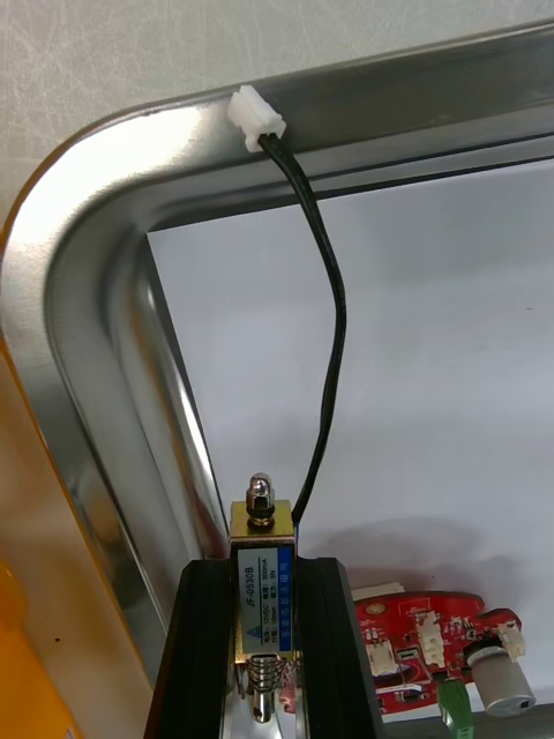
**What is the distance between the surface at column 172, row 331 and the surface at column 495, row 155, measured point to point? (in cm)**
About 8.8 cm.

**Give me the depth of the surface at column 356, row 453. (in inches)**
About 5.2 in.

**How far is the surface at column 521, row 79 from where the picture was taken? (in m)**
About 0.074 m.

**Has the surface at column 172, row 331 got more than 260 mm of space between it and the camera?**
No.

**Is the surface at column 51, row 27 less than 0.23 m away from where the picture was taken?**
Yes.

